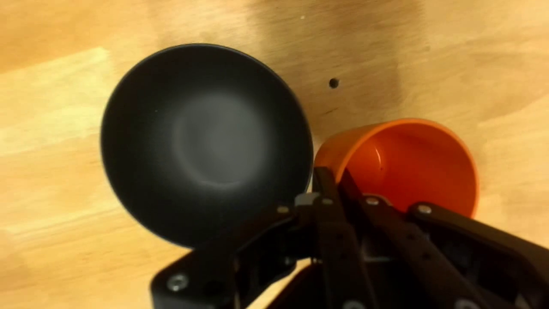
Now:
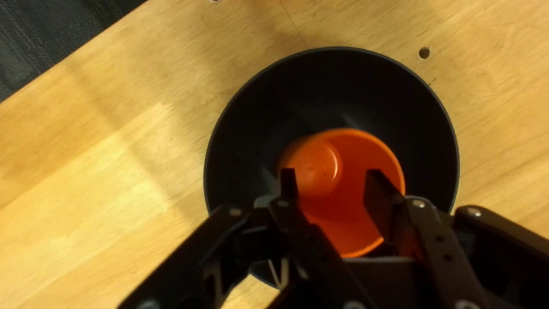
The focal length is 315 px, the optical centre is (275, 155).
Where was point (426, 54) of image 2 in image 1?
[335, 85]
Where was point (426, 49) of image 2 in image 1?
[336, 81]
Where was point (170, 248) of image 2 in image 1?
[79, 169]
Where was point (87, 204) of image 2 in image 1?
[21, 109]
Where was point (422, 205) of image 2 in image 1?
on the gripper
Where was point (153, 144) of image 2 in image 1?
[87, 79]
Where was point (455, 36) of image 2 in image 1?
[364, 78]
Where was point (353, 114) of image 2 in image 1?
[257, 113]
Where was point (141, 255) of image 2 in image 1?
[54, 166]
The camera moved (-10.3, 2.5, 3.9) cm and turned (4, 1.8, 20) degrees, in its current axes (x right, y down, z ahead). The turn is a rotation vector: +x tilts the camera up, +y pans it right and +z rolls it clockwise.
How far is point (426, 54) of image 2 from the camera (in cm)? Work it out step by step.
Same point in image 1: (335, 85)
Lens distortion: small
Corrected for the turn = (335, 85) rotated by (-4, -1.8, -20) degrees = (301, 93)
Parallax in x = 301 - 426 = -125 px
Pixels from centre = 301 - 275 = 26 px
Depth = (focal length * move right - pixels from centre * move ahead) / parallax = (315 * (-10.3) - 26 * 3.9) / (-125) = (-3244.5 - 101.4) / (-125) = -3345.9 / (-125) = 26.8 cm
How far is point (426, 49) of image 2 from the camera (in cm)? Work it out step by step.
Same point in image 1: (336, 81)
Lens distortion: small
Corrected for the turn = (336, 81) rotated by (-4, -1.8, -20) degrees = (301, 89)
Parallax in x = 301 - 426 = -125 px
Pixels from centre = 301 - 275 = 26 px
Depth = (focal length * move right - pixels from centre * move ahead) / parallax = (315 * (-10.3) - 26 * 3.9) / (-125) = (-3244.5 - 101.4) / (-125) = -3345.9 / (-125) = 26.8 cm
